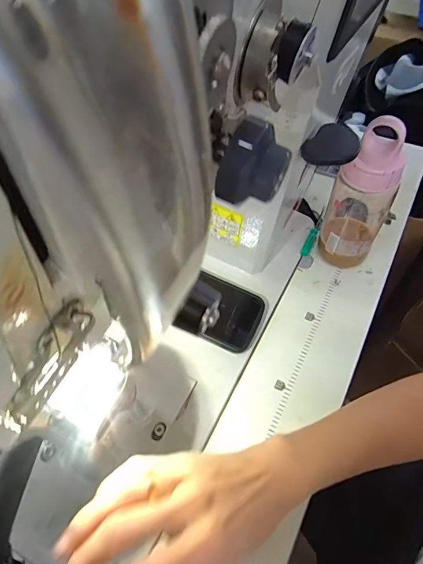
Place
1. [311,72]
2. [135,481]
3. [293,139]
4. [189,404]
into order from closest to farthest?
[135,481], [311,72], [293,139], [189,404]

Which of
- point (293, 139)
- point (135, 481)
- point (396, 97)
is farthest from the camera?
point (396, 97)

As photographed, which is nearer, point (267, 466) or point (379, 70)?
point (267, 466)

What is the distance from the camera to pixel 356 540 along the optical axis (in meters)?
0.521

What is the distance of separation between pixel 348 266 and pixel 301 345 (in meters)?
0.134

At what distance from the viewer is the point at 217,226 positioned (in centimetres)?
46.4

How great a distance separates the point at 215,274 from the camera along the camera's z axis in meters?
0.505

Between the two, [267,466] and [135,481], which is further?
[267,466]

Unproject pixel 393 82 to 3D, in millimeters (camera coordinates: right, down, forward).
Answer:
(446, -490, 932)

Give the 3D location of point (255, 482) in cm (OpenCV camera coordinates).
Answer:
(3.1, 14.0, 26.5)

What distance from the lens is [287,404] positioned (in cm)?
42.2

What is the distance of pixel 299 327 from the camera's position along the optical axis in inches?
18.59

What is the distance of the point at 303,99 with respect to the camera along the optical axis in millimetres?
294

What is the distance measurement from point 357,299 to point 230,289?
166 mm

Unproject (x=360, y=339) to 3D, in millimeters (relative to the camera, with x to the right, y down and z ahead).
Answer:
(181, 70, 459)

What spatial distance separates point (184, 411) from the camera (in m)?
0.411

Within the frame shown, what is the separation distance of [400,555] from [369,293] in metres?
0.343

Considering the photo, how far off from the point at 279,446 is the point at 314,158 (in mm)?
244

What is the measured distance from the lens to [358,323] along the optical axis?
468 millimetres

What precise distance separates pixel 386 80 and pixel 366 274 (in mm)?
769

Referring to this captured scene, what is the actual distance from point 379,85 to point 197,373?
99.3cm

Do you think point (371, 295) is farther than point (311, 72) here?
Yes

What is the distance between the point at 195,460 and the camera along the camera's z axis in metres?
0.271
